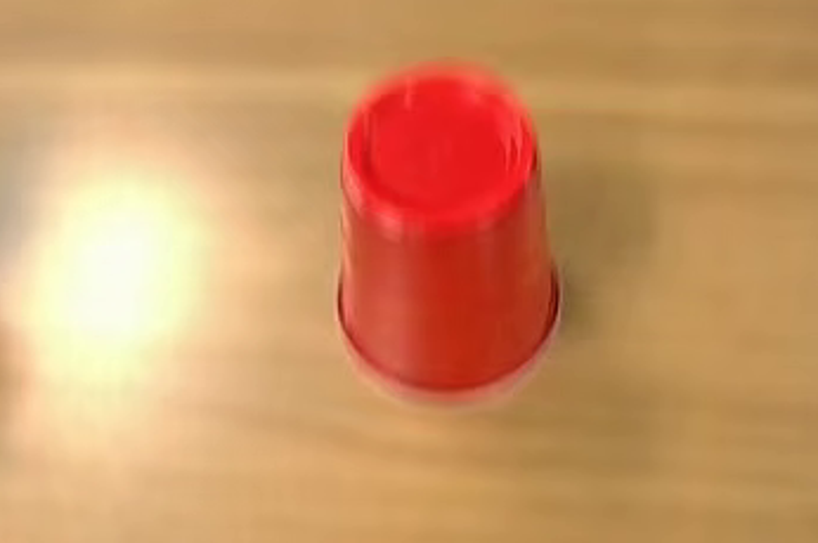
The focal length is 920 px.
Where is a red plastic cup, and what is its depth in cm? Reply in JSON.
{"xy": [445, 282], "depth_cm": 30.4}
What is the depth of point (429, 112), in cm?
29.5
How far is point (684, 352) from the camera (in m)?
0.383
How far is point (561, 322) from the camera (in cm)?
38.8
